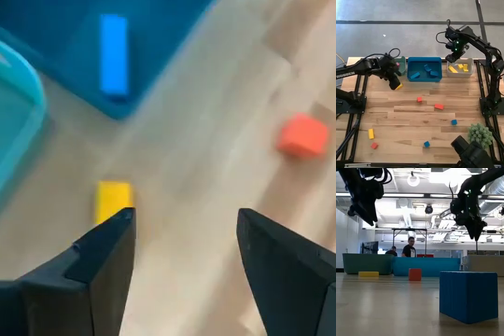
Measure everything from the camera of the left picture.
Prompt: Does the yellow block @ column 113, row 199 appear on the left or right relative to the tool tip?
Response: Left.

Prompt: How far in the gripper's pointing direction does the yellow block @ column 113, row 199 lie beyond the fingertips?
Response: 0.139 m from the fingertips.

